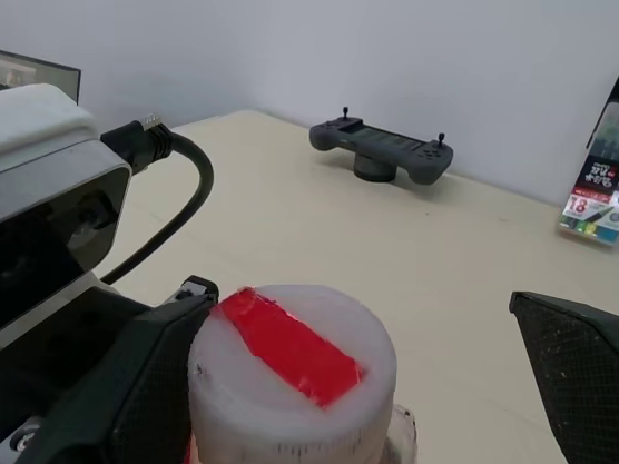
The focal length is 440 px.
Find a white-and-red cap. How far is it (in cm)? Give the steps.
Location: (292, 376)
Opposite edges: (190, 398), (392, 398)
Apparent size = 392 - 190 = 202 px
True size ≈ 3.7 cm
Distance = focal length · true size / apparent size = 440 · 3.7 / 202 = 8.1 cm
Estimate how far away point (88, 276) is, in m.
0.135
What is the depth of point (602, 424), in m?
0.070
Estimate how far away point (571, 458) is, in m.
0.079
